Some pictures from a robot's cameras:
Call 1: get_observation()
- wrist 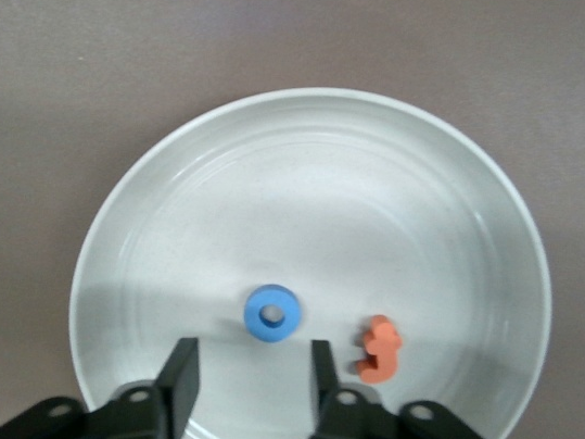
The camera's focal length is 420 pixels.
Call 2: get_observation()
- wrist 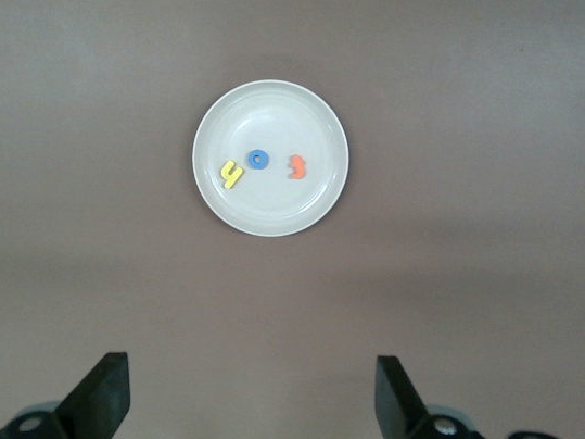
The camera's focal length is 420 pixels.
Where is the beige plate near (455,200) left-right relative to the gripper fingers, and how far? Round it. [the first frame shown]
Right: 8cm
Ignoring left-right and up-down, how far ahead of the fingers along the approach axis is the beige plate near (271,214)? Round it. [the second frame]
40cm
